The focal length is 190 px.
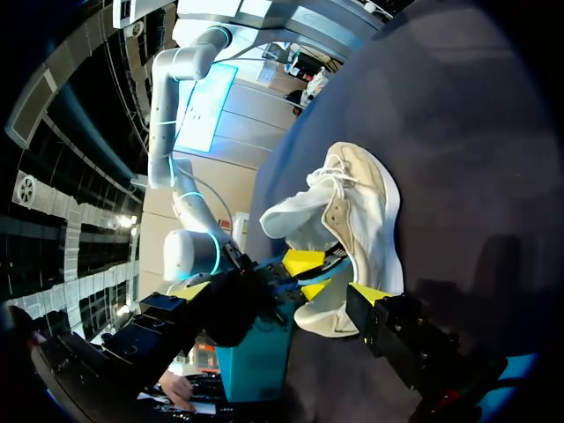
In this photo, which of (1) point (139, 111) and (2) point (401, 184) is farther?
(1) point (139, 111)

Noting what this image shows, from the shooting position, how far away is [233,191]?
224.8cm

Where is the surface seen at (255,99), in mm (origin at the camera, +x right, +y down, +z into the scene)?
(-385, -1784, 2424)

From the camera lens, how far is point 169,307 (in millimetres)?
63

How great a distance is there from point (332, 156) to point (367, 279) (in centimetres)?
16.9

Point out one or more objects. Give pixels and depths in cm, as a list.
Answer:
- sneaker [352, 204]: 18.9 cm

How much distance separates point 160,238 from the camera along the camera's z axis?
6.442ft

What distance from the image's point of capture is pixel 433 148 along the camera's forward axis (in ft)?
0.536

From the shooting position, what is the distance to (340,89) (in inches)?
15.46

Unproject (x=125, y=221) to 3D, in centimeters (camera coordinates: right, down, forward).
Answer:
(-545.7, 19.7, 489.1)

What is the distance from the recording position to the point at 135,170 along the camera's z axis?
4.798 metres

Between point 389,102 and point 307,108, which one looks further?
point 307,108

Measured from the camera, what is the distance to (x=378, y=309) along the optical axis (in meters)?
0.063

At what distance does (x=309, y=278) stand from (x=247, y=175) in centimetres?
224.8

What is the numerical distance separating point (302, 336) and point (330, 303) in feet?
0.781

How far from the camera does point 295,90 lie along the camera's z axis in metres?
2.565

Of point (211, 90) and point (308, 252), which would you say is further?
point (211, 90)

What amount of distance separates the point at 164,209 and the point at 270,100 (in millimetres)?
2222
